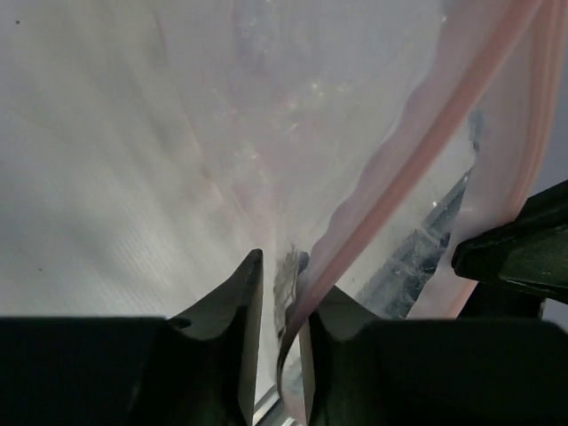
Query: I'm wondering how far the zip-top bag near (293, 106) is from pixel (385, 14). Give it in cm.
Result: 19.6 cm
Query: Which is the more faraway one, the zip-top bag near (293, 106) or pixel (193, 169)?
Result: the zip-top bag near (293, 106)
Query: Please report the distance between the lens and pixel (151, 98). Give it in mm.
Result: 253 mm
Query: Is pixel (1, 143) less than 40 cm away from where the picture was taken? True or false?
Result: true
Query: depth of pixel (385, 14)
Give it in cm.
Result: 41.1 cm
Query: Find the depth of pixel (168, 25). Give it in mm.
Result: 258 mm
